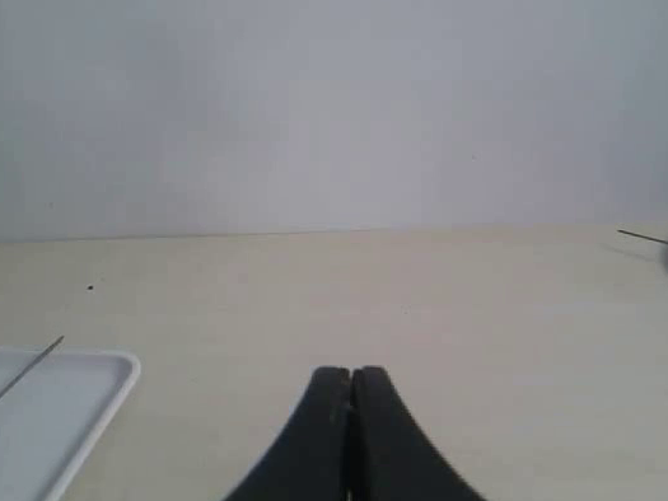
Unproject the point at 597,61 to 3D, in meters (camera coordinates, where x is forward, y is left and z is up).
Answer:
(0.602, -0.255, 0.183)

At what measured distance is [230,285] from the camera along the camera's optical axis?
61.9 cm

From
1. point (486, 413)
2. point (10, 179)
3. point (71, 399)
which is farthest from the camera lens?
point (10, 179)

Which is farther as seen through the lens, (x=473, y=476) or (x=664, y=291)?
(x=664, y=291)

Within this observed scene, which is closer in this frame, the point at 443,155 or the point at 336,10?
the point at 336,10

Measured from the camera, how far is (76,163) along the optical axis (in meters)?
0.697

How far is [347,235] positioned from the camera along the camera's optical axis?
705 millimetres

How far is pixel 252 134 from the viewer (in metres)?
0.664

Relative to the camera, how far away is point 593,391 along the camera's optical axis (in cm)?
44.6

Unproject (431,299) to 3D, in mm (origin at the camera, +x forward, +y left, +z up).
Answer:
(569, -89, -45)

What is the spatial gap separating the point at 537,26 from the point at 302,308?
1.133 feet

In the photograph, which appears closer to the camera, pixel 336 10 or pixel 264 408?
pixel 264 408

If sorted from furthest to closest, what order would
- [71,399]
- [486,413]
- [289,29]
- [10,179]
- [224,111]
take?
[10,179] → [224,111] → [289,29] → [71,399] → [486,413]

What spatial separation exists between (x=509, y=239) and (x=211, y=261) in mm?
321

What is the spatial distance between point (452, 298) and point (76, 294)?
36.2 cm

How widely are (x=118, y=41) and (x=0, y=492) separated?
0.423m

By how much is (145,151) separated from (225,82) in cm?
12.4

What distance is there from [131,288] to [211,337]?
138 mm

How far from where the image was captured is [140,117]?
663 millimetres

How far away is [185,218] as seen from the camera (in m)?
0.725

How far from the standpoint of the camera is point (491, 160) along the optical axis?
66.3 centimetres

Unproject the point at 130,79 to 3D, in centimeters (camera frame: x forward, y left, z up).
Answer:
(64.2, 20.7, 17.4)

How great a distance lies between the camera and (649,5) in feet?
1.880
